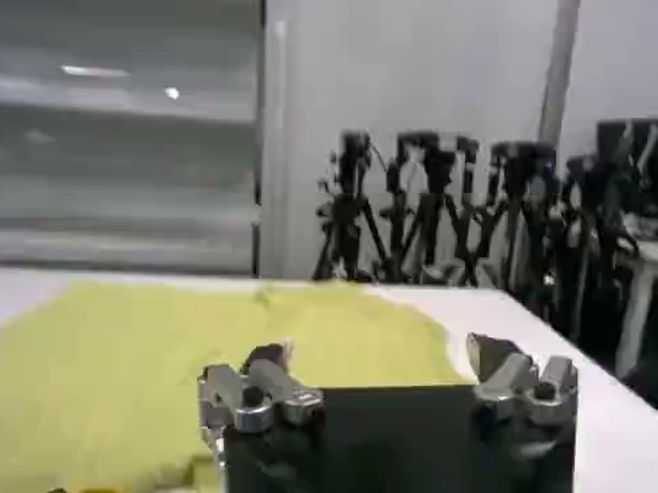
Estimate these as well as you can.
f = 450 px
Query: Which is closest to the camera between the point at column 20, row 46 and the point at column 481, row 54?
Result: The point at column 20, row 46
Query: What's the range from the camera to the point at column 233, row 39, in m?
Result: 1.45 m
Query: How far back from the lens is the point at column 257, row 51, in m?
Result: 1.46 m
